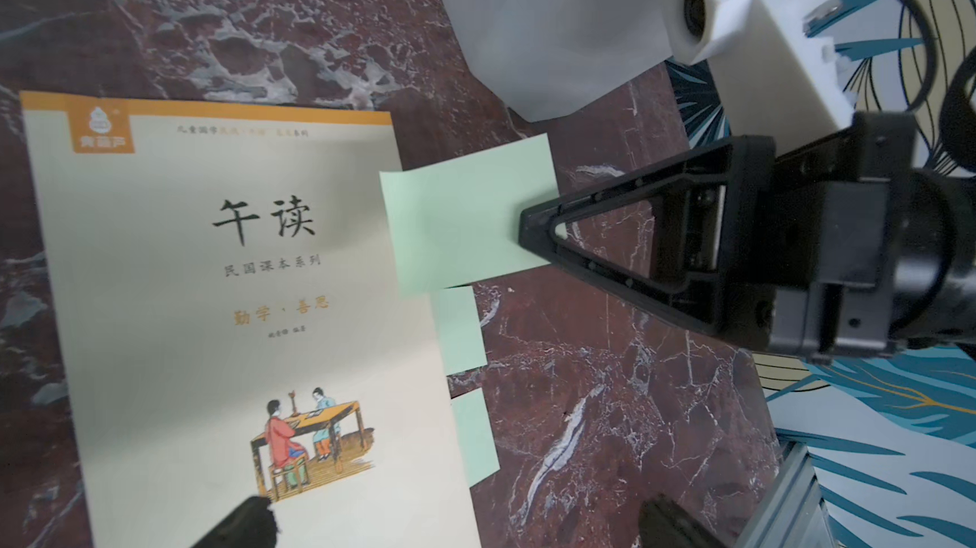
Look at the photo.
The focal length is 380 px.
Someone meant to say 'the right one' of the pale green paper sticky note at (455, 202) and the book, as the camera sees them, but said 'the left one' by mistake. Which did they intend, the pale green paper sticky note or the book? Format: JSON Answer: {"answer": "the pale green paper sticky note"}
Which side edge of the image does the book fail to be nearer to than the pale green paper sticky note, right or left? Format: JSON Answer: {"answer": "right"}
